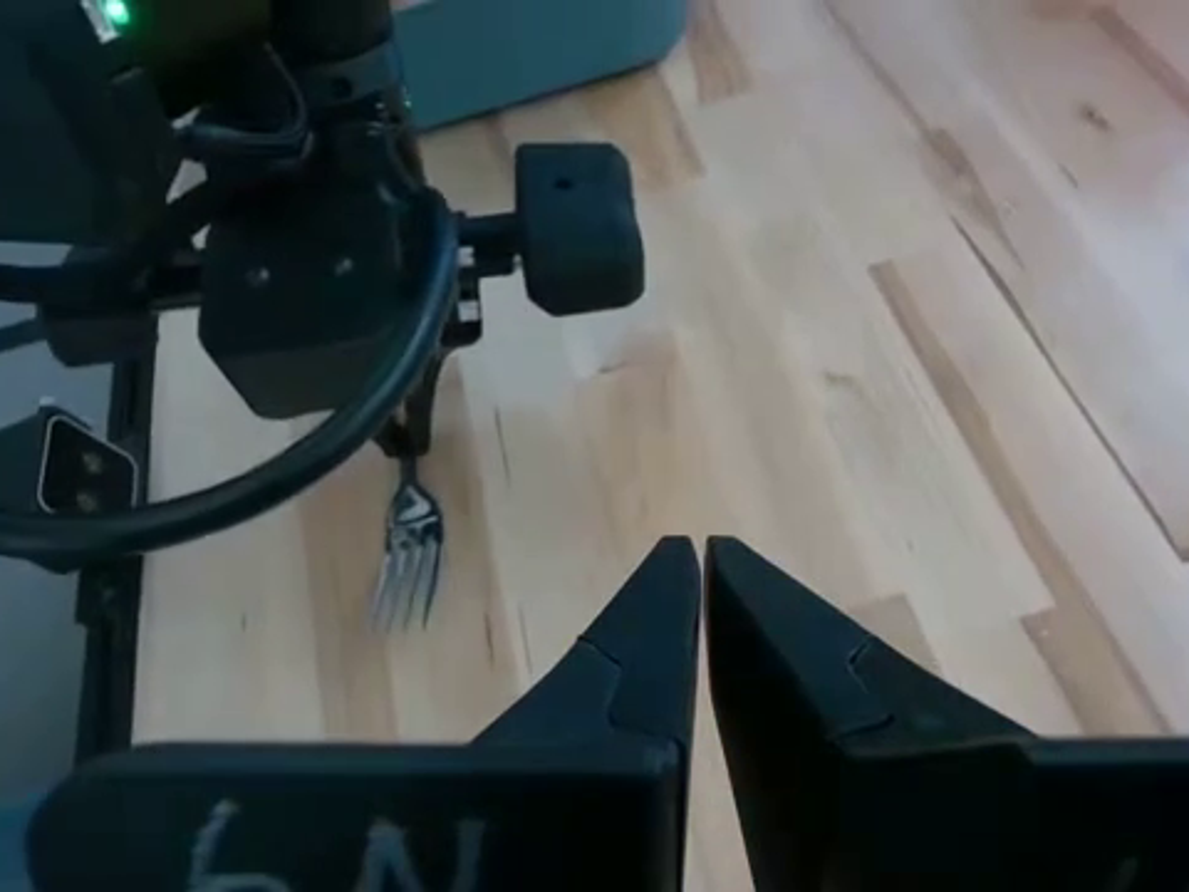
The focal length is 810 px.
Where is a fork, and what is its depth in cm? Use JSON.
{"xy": [407, 581], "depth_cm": 29.8}
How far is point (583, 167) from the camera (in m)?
0.273
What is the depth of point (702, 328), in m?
0.337
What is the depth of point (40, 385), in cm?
158.9
